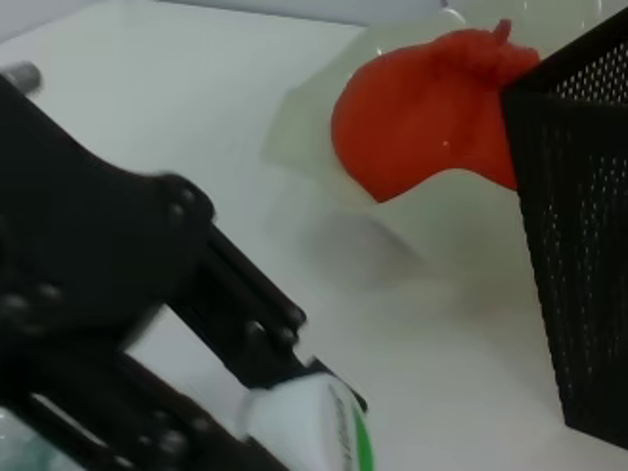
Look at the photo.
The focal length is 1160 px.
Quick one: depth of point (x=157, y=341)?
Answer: 0.452 metres.
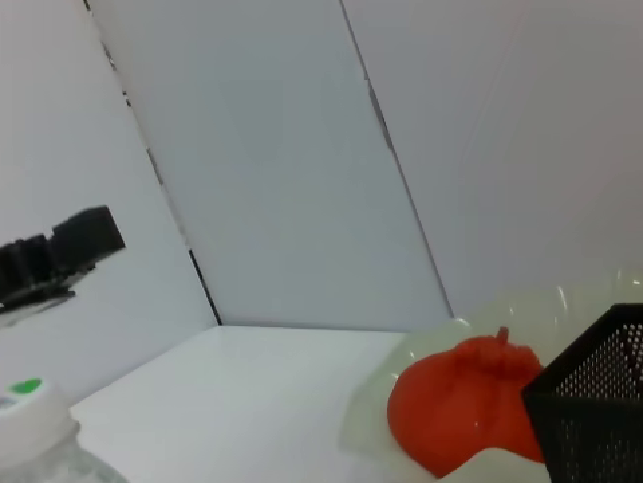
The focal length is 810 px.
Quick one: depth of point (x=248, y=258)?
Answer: 0.866 metres.
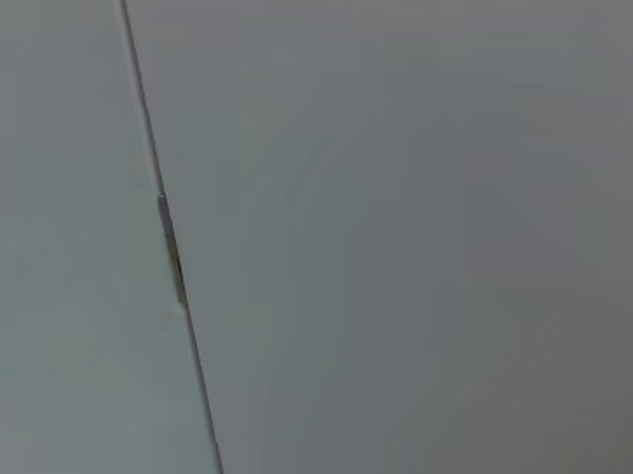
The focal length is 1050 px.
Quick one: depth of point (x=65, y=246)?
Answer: 0.515 metres.
